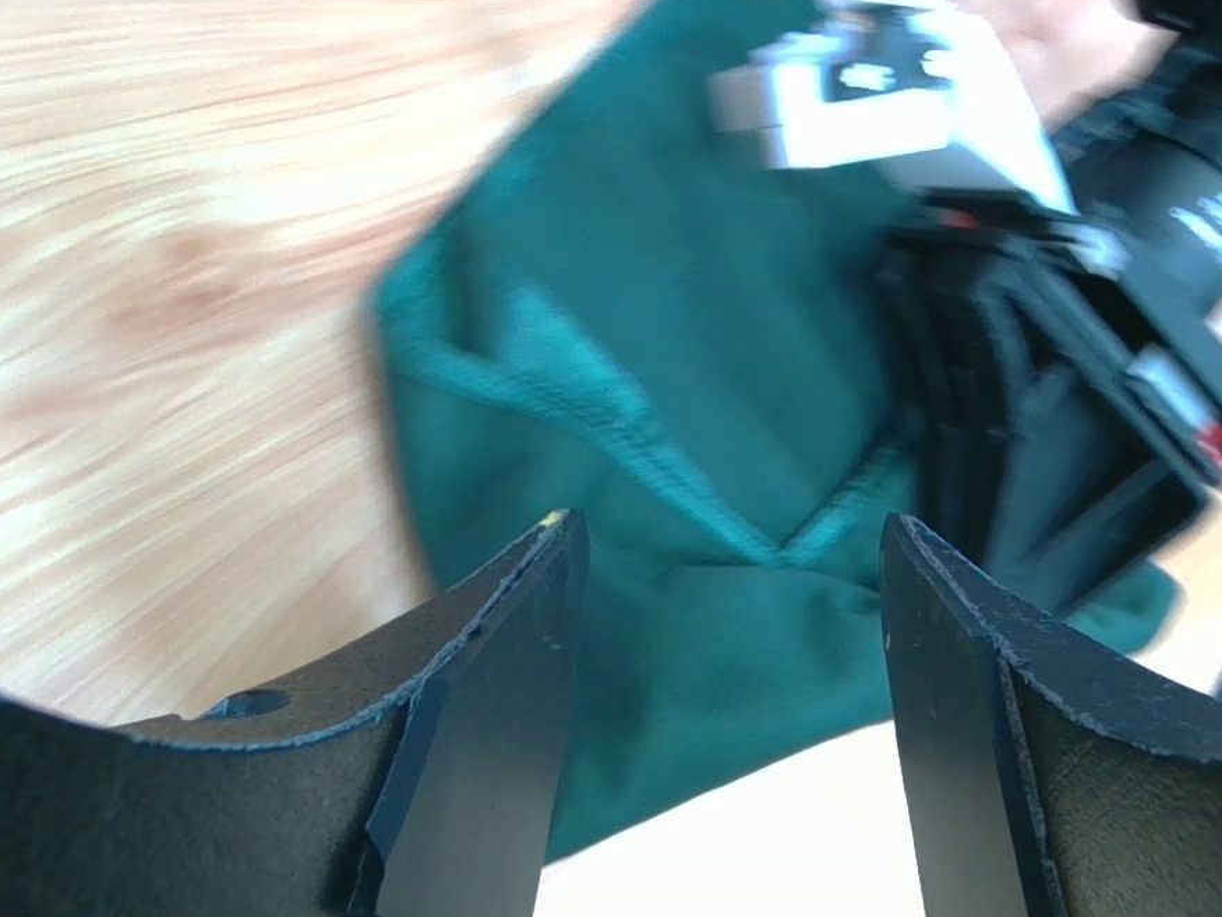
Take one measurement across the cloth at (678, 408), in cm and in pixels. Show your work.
Actual size: about 18.8 cm
Endpoints: (554, 104), (814, 743)
Size in the image = sqrt((814 - 554)^2 + (743 - 104)^2) = 690 px
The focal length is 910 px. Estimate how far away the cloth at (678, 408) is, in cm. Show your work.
Distance from the camera = focal length * actual size / size in the image = 910 * 18.8 / 690 = 24.8 cm
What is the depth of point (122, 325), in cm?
18.7
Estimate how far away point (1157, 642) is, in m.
0.33
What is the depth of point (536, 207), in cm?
24.2
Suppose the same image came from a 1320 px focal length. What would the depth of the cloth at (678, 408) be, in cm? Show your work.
Distance from the camera = focal length * actual size / size in the image = 1320 * 18.8 / 690 = 36.0 cm
